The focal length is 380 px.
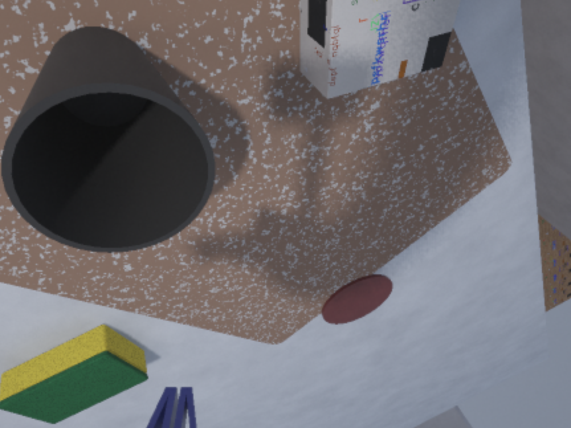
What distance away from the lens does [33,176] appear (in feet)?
0.47

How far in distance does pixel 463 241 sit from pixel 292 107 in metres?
0.32

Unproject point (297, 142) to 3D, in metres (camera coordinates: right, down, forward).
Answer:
(0.007, -0.050, 0.280)

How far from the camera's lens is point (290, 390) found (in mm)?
620

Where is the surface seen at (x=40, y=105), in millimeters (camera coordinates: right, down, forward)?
(-75, -33, 113)

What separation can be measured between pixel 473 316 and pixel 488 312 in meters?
0.03

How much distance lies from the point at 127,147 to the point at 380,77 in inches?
5.64

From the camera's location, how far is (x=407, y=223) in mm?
405

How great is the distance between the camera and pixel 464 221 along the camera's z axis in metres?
0.45

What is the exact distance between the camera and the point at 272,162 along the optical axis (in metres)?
0.28

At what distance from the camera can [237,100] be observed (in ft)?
0.79

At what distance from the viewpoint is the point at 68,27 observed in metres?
0.18

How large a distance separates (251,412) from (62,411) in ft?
1.19

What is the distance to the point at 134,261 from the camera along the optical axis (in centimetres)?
29.2
